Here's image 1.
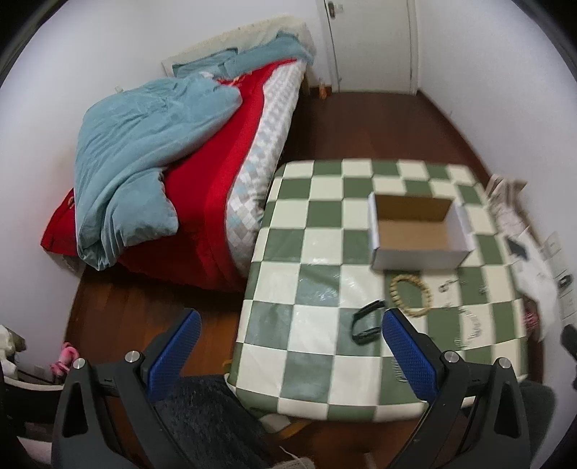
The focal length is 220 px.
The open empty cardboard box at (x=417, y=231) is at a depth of 0.384 metres.
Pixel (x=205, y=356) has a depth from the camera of 0.744 metres.
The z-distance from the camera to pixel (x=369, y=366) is 0.281 metres.
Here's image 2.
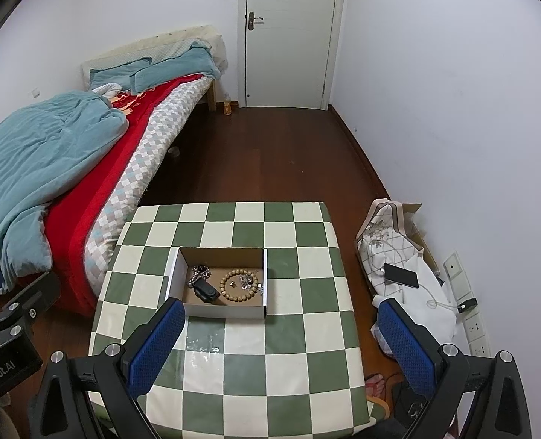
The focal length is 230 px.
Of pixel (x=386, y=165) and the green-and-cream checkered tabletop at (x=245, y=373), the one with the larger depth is pixel (x=386, y=165).
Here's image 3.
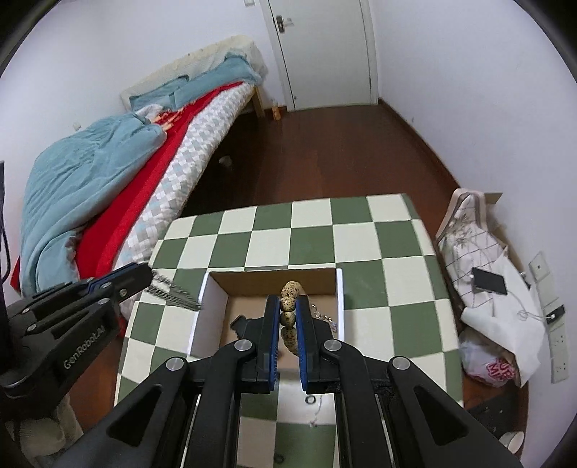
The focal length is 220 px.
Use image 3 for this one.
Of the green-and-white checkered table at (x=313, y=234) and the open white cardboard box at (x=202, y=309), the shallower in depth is the open white cardboard box.
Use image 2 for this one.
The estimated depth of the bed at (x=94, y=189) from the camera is 0.586 metres.
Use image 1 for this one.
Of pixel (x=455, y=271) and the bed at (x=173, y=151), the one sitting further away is the bed at (x=173, y=151).
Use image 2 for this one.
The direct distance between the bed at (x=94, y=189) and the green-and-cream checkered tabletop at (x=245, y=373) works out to 0.686 metres.
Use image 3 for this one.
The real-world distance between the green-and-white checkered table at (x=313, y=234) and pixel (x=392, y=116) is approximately 1.832 metres.
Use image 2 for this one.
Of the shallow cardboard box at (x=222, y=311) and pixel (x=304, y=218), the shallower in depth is the shallow cardboard box at (x=222, y=311).
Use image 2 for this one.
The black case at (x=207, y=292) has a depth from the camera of 0.385 metres.
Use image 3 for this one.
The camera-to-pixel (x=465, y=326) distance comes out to 0.543 metres.
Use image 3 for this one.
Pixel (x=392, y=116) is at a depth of 1.558 metres.
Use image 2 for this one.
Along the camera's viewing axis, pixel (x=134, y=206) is 0.656 metres out.
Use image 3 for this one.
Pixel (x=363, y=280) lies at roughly 0.312 metres from the camera.
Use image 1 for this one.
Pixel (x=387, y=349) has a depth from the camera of 0.289 metres.
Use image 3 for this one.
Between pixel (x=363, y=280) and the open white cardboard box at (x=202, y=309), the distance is 0.227 metres.
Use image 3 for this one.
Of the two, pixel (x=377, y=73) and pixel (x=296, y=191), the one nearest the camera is pixel (x=296, y=191).
